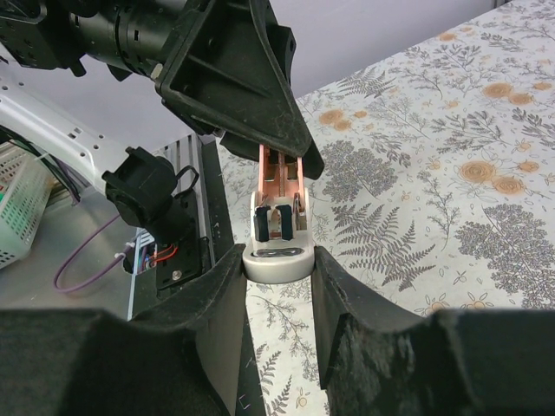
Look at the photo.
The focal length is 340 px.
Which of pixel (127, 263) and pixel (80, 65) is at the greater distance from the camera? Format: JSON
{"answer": "pixel (127, 263)"}
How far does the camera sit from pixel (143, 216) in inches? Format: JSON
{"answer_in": 18.0}
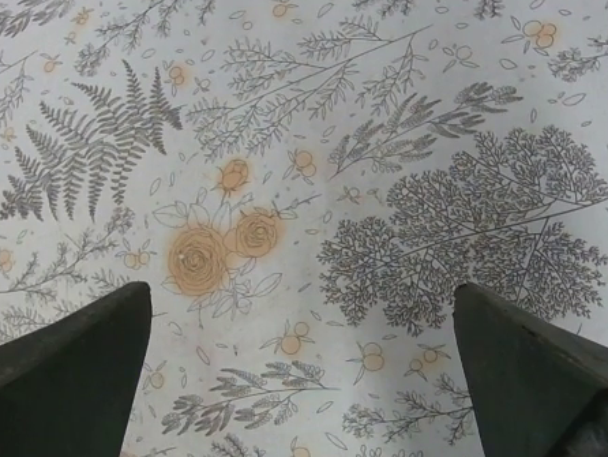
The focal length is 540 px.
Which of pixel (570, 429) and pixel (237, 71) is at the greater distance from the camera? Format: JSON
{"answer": "pixel (237, 71)"}
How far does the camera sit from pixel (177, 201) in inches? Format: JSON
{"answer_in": 13.2}
